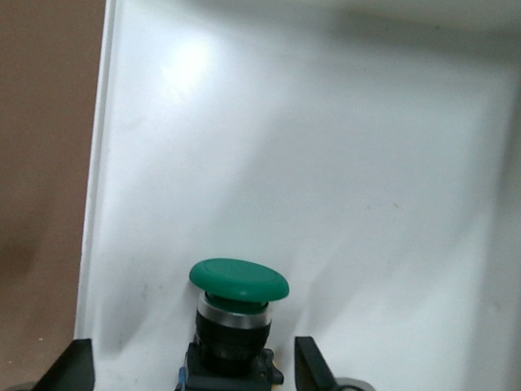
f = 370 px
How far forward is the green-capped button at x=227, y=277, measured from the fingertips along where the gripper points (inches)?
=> 0.2in along the approach axis.
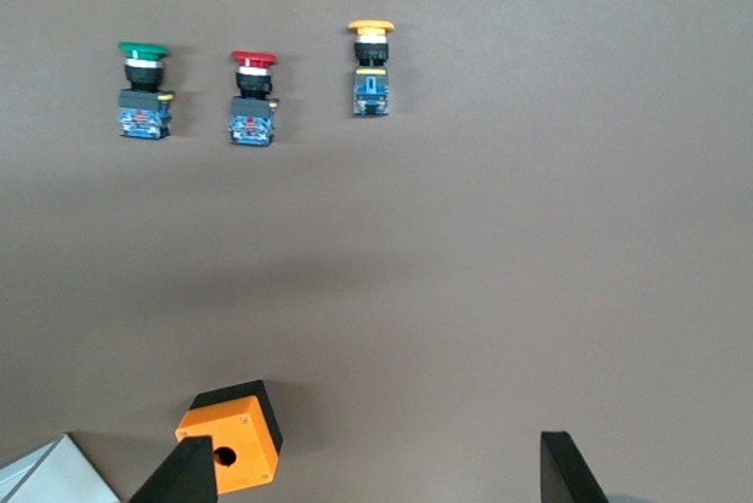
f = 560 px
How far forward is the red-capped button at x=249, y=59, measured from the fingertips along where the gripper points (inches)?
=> 12.5in along the approach axis.
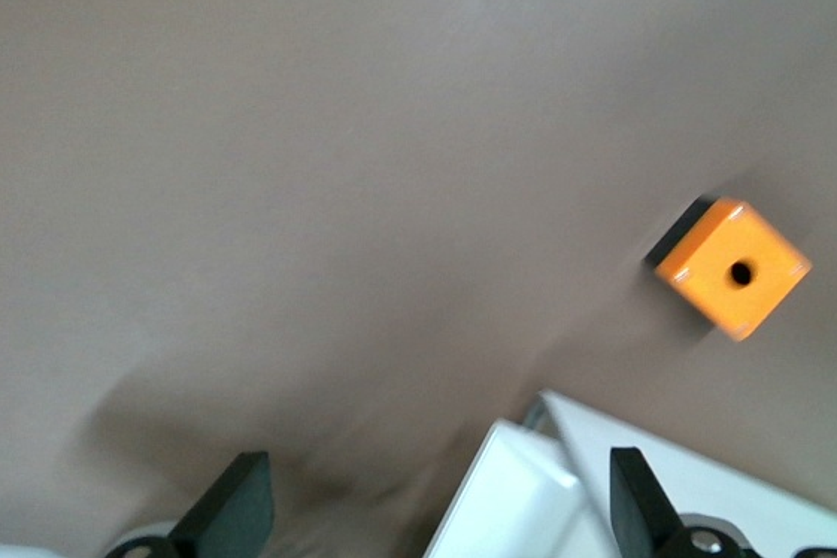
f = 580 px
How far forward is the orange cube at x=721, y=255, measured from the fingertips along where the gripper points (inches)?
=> 10.0in along the approach axis.
